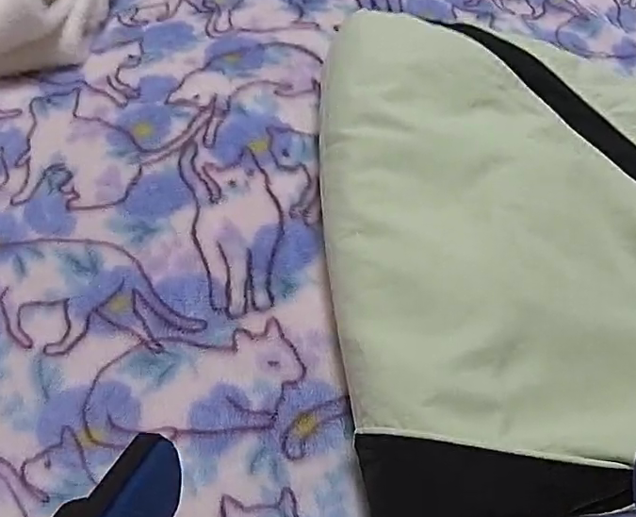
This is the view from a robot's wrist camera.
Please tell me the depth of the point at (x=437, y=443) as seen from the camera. about 22.3 cm
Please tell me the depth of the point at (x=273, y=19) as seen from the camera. about 43.4 cm
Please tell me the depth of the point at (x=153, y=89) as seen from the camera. about 38.3 cm
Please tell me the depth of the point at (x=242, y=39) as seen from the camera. about 42.2 cm
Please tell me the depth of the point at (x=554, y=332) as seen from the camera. about 25.4 cm
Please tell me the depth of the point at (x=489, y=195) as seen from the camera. about 28.9 cm
